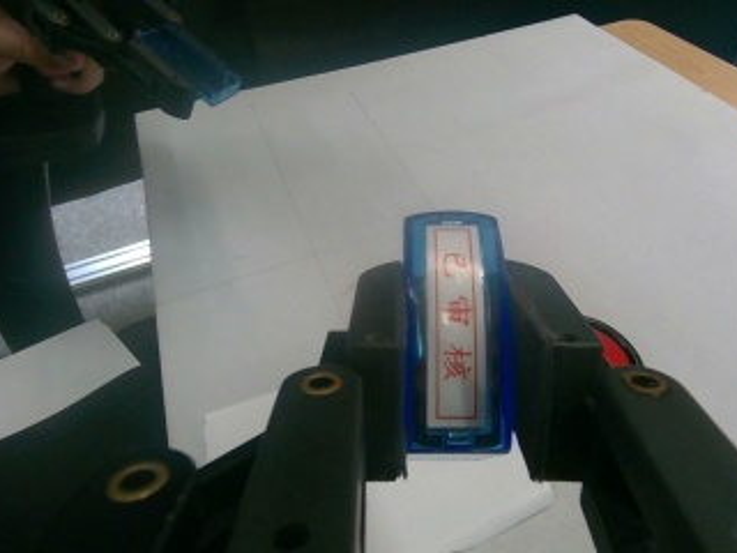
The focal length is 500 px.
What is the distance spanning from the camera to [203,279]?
1.125ft

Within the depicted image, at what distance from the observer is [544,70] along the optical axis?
19.01 inches

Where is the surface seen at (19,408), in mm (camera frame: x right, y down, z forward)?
(-207, 79, 313)

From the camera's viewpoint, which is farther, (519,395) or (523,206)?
(523,206)

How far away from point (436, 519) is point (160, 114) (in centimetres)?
44.0

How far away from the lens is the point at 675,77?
457 mm

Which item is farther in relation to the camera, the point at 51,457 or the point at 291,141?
the point at 291,141

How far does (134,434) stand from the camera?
293 mm

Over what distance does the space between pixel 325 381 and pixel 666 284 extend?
29.6 centimetres

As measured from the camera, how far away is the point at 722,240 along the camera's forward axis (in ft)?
1.042

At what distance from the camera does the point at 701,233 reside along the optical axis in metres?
0.324

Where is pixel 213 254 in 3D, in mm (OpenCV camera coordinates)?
(-107, -15, 357)

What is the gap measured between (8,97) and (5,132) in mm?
23

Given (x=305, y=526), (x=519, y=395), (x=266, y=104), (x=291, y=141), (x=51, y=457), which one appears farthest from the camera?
(x=266, y=104)

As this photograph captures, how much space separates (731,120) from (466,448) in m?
0.462

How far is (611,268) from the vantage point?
0.313 m

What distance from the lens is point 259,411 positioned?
0.273m

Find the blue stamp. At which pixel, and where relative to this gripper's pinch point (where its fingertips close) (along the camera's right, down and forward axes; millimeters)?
[457,335], offset (-1, 4, -21)
